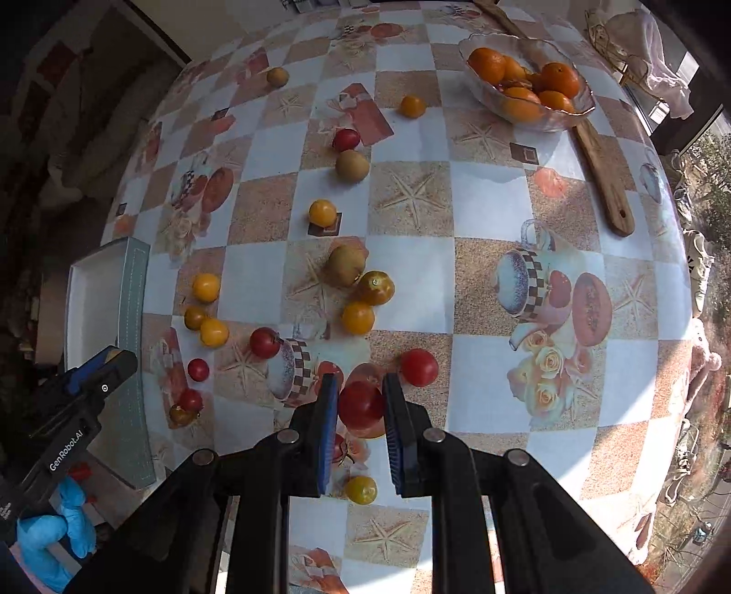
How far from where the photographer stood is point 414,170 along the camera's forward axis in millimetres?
197

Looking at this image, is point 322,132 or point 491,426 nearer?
point 491,426

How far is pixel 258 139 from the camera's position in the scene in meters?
0.24

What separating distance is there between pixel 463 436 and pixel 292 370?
0.13 m

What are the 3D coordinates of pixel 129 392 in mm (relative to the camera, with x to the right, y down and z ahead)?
(-248, 87, 220)

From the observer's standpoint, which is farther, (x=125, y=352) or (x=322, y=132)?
(x=322, y=132)

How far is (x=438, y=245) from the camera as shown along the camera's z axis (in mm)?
187

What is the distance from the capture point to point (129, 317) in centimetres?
22.9

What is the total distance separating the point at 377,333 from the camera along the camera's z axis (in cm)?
19.0

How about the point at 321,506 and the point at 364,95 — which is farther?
the point at 364,95

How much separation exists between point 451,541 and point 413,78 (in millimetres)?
328

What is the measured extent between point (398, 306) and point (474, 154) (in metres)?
0.14

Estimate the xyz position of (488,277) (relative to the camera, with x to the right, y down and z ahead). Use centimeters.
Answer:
(8.8, -2.3, 17.6)

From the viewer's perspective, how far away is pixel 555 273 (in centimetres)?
16.4

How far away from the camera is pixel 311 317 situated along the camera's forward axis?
20.3cm

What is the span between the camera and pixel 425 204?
193 mm

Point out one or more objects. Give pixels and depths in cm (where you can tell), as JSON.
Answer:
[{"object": "long wooden stick", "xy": [603, 183]}, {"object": "red tomato", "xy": [361, 405], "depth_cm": 10.7}]

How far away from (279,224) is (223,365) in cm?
12.8
